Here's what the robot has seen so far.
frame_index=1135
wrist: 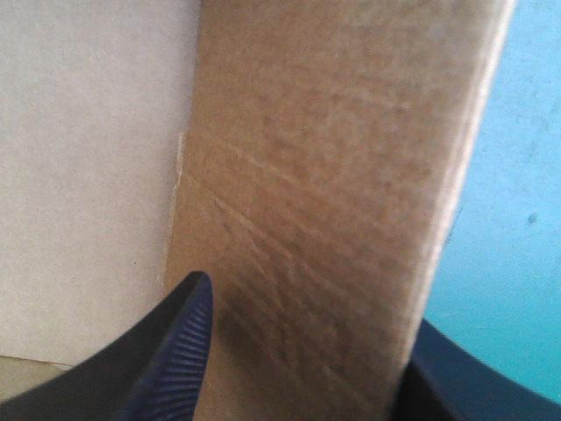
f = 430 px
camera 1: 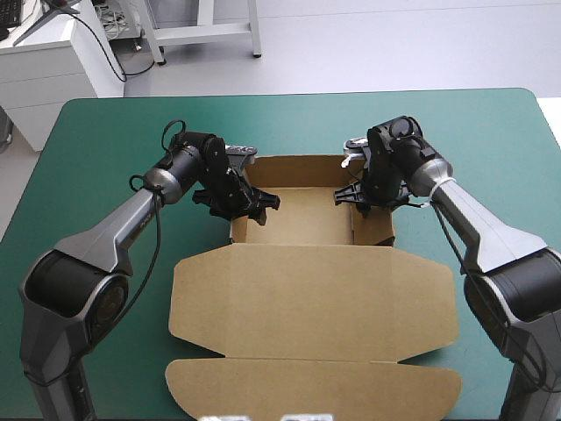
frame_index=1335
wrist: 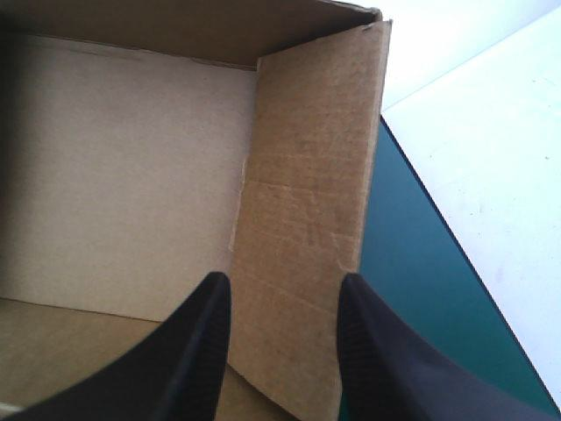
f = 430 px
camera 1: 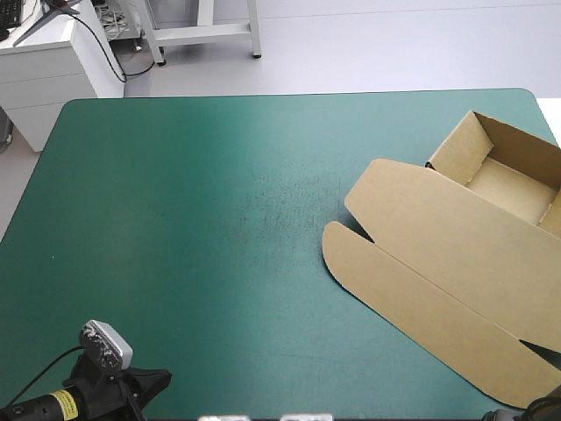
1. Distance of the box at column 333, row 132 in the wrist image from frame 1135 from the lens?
3.6in or so.
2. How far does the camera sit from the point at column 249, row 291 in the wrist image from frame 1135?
It's 4.7in away.
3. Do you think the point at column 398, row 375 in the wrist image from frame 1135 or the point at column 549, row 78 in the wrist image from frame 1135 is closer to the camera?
The point at column 398, row 375 in the wrist image from frame 1135 is closest.
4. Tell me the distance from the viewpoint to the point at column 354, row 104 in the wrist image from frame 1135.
Estimated at 3.4in.
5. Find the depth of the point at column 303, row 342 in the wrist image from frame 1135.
Roughly 3.9in from the viewpoint.
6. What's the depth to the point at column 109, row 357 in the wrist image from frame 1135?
The depth is 3.0in.
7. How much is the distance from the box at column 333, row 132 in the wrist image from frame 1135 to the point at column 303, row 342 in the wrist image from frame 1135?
Around 1.9in, point to point.
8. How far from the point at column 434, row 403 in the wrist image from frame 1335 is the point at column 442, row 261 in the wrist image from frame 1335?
About 9.3in.
